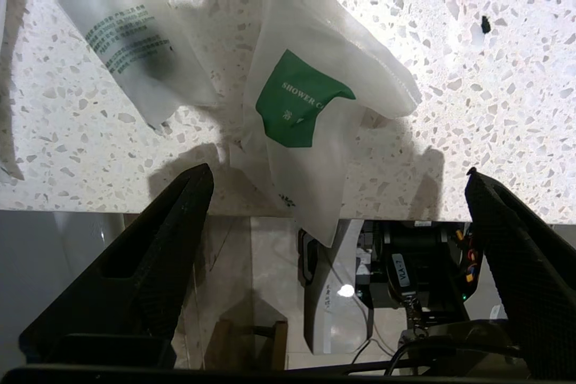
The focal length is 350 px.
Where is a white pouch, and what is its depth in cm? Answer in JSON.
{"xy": [326, 72], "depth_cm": 11.2}
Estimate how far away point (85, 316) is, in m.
0.069
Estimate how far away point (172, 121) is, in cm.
15.0
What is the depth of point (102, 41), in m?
0.120
